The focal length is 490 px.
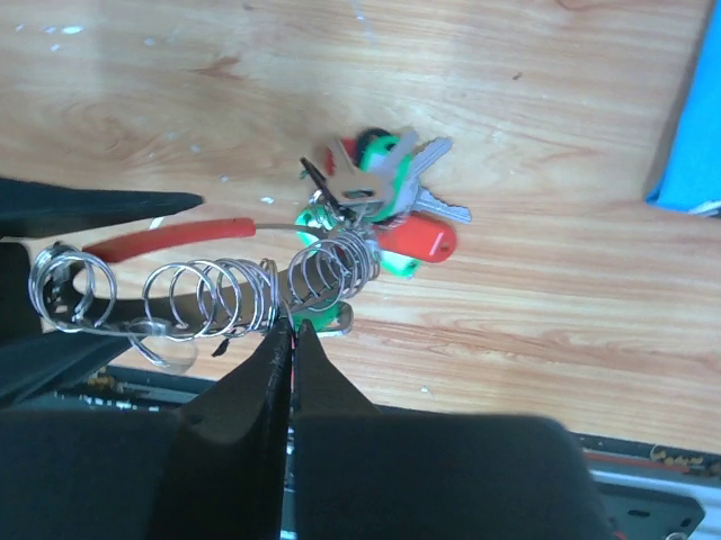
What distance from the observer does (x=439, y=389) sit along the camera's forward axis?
32.9 cm

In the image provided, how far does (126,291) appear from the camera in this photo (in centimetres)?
29.3

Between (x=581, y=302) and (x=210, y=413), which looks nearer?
(x=210, y=413)

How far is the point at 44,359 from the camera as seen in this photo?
135mm

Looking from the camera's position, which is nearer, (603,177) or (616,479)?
(603,177)

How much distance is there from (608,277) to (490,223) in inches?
3.04

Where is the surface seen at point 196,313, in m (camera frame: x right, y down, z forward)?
(-0.053, 0.014, 0.153)

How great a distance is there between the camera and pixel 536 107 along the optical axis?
24.2cm

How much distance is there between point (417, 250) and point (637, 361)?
0.547ft

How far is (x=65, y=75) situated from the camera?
0.758 ft

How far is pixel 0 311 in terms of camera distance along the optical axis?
0.527 feet

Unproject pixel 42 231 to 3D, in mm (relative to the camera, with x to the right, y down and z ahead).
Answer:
(-107, -13, 153)

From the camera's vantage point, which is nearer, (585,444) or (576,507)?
(576,507)

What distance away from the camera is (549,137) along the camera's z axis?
0.818 ft

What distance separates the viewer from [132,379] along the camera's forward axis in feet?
1.149

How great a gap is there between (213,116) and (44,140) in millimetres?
97

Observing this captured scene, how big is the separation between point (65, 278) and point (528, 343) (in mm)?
260

